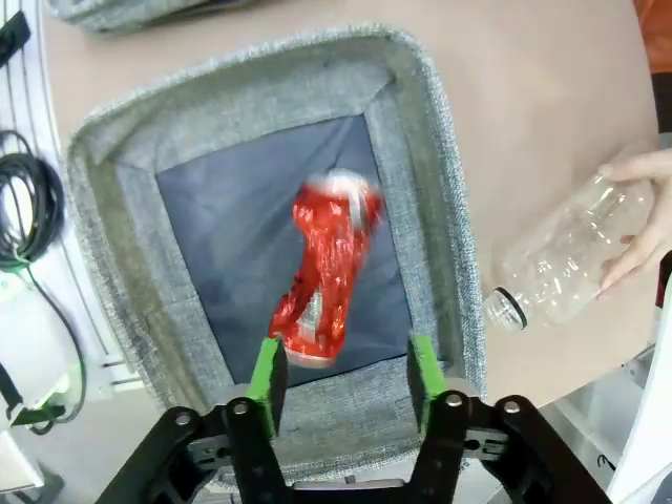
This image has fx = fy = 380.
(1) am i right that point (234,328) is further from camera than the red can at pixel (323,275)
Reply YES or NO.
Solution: YES.
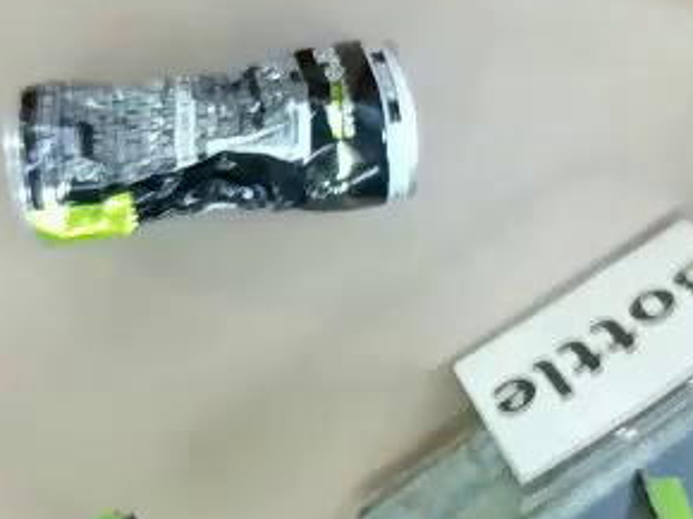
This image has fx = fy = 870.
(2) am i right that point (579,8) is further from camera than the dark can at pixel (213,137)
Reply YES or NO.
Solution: YES.
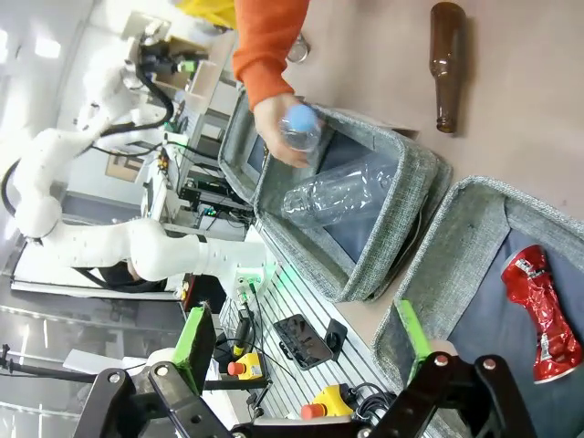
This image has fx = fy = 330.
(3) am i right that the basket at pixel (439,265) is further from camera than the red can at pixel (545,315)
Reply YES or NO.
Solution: YES.
